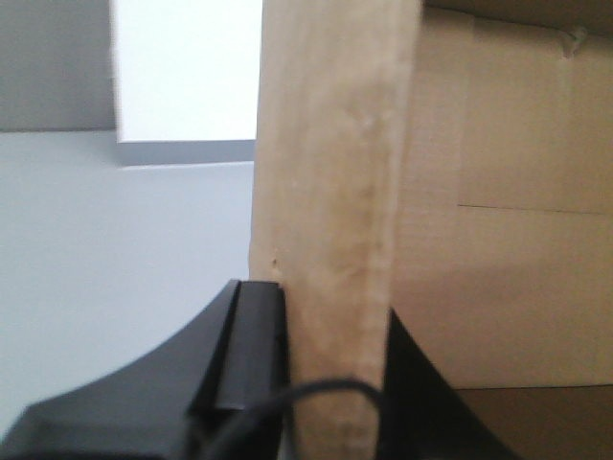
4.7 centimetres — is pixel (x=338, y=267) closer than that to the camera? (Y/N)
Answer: N.
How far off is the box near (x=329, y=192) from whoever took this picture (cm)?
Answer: 8.3 centimetres.
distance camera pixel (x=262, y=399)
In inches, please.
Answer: 2.9 inches.
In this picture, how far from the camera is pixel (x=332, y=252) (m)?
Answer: 0.078 metres.
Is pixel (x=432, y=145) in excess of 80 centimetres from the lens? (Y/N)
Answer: N.
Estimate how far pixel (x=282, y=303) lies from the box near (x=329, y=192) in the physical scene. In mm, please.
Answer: 36 millimetres.
